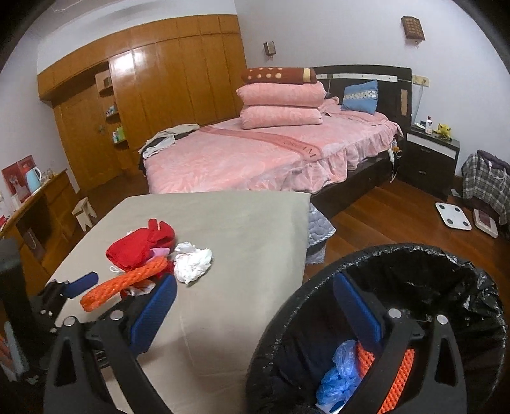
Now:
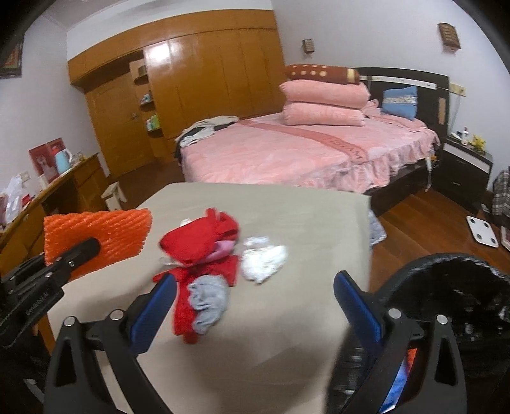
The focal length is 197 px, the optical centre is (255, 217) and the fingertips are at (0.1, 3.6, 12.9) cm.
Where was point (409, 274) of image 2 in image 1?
[339, 269]
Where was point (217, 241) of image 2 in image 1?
[152, 249]
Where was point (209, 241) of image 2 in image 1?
[145, 249]
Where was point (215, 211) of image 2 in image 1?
[156, 221]
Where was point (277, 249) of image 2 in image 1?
[203, 253]
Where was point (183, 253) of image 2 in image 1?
[123, 261]
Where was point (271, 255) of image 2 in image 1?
[197, 258]
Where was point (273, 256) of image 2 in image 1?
[199, 259]
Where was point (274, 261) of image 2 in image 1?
[200, 264]
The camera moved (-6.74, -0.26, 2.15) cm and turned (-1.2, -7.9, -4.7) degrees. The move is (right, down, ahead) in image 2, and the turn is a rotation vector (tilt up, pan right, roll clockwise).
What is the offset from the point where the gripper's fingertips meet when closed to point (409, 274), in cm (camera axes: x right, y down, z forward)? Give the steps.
Match in image 1: (339, 269)
Lens distortion: too large to triangulate
Estimated depth ~ 18.4 cm
Right of the camera ~ 19.7 cm
Down from the camera ~ 7.1 cm
From the fingertips = (right, down, depth) - fingertips = (19.7, 7.1, 18.4) - (0.1, 3.6, 12.9) = (19.6, 3.5, 5.5) cm
Would closing now pinch that exact spot? no
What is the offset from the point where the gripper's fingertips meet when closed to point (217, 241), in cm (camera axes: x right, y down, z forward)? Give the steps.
Match in image 1: (152, 249)
Lens distortion: too large to triangulate
Estimated depth ~ 25.5 cm
Right of the camera = (x - centre x) * depth / focal length = (217 - 255) * 25.5 / 197 = -4.9 cm
Down from the camera = (y - centre y) * depth / focal length = (241 - 217) * 25.5 / 197 = 3.1 cm
From the fingertips = (right, down, depth) - fingertips = (-4.9, 3.1, 25.5) - (0.1, 3.6, 12.9) = (-5.0, -0.5, 12.6) cm
Would closing now pinch that exact spot? no
